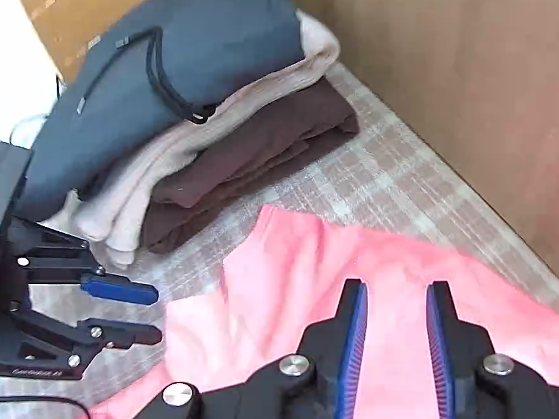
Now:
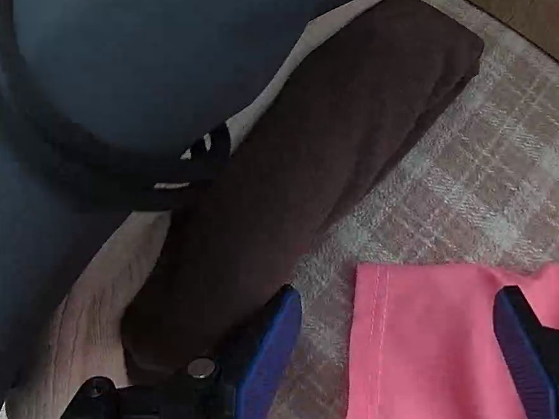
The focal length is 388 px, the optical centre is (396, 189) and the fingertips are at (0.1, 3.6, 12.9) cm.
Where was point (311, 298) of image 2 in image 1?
[241, 220]
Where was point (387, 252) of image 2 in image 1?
[282, 205]
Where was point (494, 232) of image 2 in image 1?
[336, 207]
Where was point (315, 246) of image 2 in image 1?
[253, 196]
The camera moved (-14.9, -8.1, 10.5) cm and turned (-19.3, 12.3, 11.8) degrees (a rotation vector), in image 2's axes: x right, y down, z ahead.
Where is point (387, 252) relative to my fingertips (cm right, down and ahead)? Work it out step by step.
Match in image 1: (282, 205)
Lens distortion: small
Corrected for the turn = (282, 205) rotated by (19.3, -12.3, -11.8) degrees = (170, 103)
Parallax in x = 170 − 387 = -217 px
Pixels from centre = 170 − 396 = -226 px
Depth = (focal length × move right − pixels from centre × move ahead) ÷ parallax = (388 × (-14.9) − (-226) × 10.5) ÷ (-217) = (-5781.2 − (-2373)) ÷ (-217) = -3408.2 ÷ (-217) = 15.7 cm
Right of the camera = (x − centre x) × depth ÷ focal length = (387 − 396) × 15.7 ÷ 388 = -0.4 cm
Down from the camera = (y − centre y) × depth ÷ focal length = (252 − 189) × 15.7 ÷ 388 = 2.5 cm
Offset = (right, down, depth) − fingertips = (-0.4, 2.5, 15.7) − (0.1, 3.6, 12.9) = (-0.5, -1.1, 2.8) cm
Would the fingertips close on that exact spot? no
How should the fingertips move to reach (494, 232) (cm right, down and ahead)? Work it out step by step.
Match in image 1: (336, 207)
Lens distortion: small
Corrected for the turn = (336, 207) rotated by (19.3, -12.3, -11.8) degrees = (233, 93)
Parallax in x = 233 − 494 = -261 px
Pixels from centre = 233 − 396 = -163 px
Depth = (focal length × move right − pixels from centre × move ahead) ÷ parallax = (388 × (-14.9) − (-163) × 10.5) ÷ (-261) = (-5781.2 − (-1711.5)) ÷ (-261) = -4069.7 ÷ (-261) = 15.6 cm
Right of the camera = (x − centre x) × depth ÷ focal length = (494 − 396) × 15.6 ÷ 388 = 3.9 cm
Down from the camera = (y − centre y) × depth ÷ focal length = (232 − 189) × 15.6 ÷ 388 = 1.7 cm
Offset = (right, down, depth) − fingertips = (3.9, 1.7, 15.6) − (0.1, 3.6, 12.9) = (3.8, -1.9, 2.7) cm
Would the fingertips close on that exact spot? no
